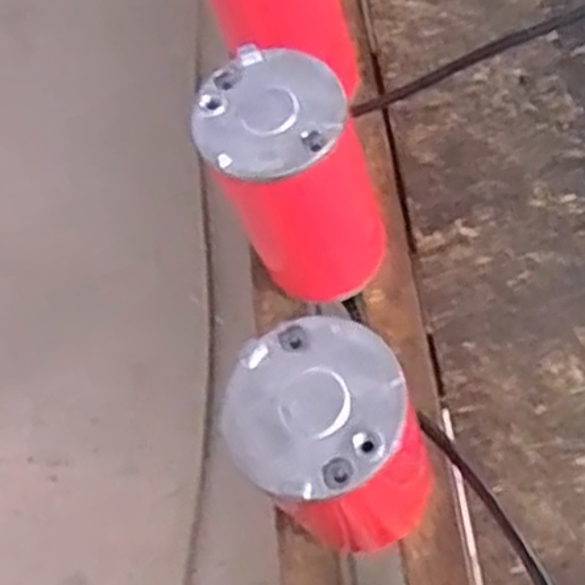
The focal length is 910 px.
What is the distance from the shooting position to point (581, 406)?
0.53m

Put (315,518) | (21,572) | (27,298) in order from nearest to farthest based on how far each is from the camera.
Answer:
(315,518) < (21,572) < (27,298)

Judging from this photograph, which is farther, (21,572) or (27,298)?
(27,298)

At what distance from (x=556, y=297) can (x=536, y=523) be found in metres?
0.14

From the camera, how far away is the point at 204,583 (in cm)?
136.4

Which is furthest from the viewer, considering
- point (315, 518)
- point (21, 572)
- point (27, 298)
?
point (27, 298)

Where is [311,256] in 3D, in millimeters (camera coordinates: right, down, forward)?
(14, -24, 599)

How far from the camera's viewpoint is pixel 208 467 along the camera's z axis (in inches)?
56.14

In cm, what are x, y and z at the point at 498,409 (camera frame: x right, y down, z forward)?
(12.4, 7.0, 54.4)

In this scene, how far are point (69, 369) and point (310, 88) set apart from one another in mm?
1186

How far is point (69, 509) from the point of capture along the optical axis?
1.47m

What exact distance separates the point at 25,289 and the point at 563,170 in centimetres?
124.9

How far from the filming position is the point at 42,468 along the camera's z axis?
1.50m

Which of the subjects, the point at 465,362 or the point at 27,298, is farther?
the point at 27,298

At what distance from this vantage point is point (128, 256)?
5.426 feet

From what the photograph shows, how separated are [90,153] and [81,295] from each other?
36.4cm

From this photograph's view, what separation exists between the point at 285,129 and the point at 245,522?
1.01 m

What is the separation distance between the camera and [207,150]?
455 mm

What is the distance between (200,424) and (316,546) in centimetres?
92.2

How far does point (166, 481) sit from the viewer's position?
1.45 meters

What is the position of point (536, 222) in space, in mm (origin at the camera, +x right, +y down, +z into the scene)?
(161, -46, 583)

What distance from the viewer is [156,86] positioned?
1.77 m
